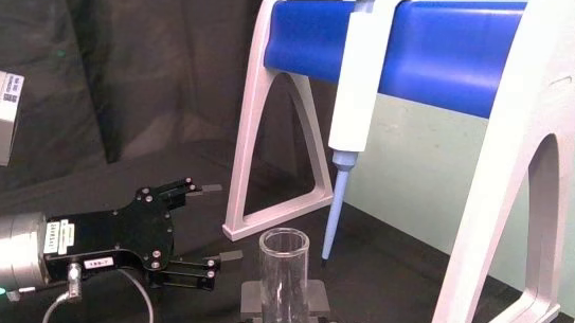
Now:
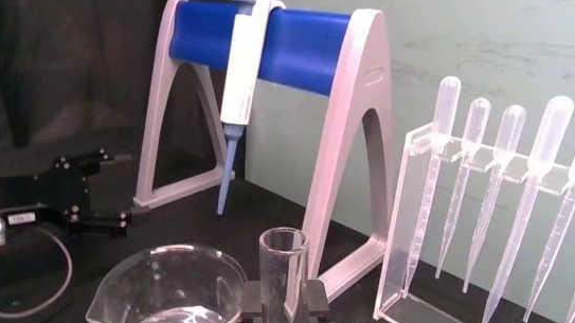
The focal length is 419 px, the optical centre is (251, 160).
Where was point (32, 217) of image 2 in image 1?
[110, 261]
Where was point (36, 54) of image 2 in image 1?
[127, 67]
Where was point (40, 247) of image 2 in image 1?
[123, 283]
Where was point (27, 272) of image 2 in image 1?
[108, 311]
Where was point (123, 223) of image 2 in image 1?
[211, 273]
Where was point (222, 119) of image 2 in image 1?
[331, 143]
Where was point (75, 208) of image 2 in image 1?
[156, 253]
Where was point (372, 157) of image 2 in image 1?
[537, 196]
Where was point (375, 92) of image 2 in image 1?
[558, 111]
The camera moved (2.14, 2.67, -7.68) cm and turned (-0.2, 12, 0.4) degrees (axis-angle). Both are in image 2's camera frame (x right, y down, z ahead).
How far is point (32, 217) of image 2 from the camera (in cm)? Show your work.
Same point in image 1: (110, 261)
Lens distortion: small
Corrected for the turn = (110, 261) rotated by (0.2, -12, -0.4) degrees = (4, 271)
Shift in y = 271 - 217 = 54 px
Pixels from centre = 271 - 160 = 111 px
Depth = (focal length * move down - pixels from centre * move ahead) / shift = (419 * 2.67 - 111 * (-7.68)) / 54 = (1118.73 - (-852.48)) / 54 = 1971.21 / 54 = 36.5 cm
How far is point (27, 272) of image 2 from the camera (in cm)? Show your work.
Same point in image 1: (108, 311)
Lens distortion: small
Corrected for the turn = (108, 311) rotated by (0.2, -12, -0.4) degrees = (2, 326)
Shift in y = 326 - 272 = 54 px
Pixels from centre = 326 - 160 = 166 px
Depth = (focal length * move down - pixels from centre * move ahead) / shift = (419 * 2.67 - 166 * (-7.68)) / 54 = (1118.73 - (-1274.88)) / 54 = 2393.61 / 54 = 44.3 cm
